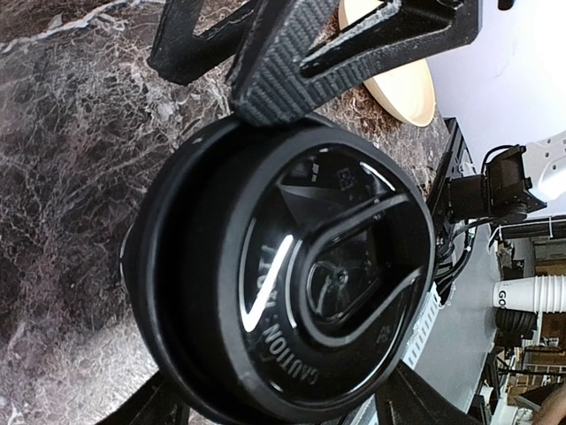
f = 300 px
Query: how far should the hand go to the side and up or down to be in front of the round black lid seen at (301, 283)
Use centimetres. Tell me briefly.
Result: Correction is 0cm right and 5cm up.
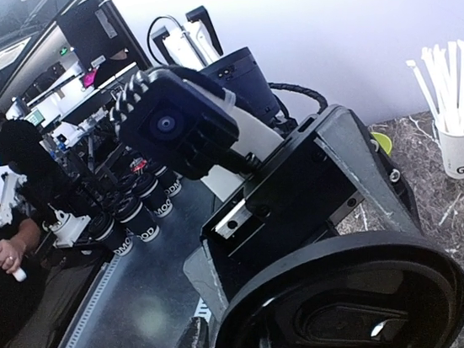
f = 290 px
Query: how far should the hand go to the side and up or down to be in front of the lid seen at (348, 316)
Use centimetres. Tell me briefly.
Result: Correction is 4cm right and 0cm up.
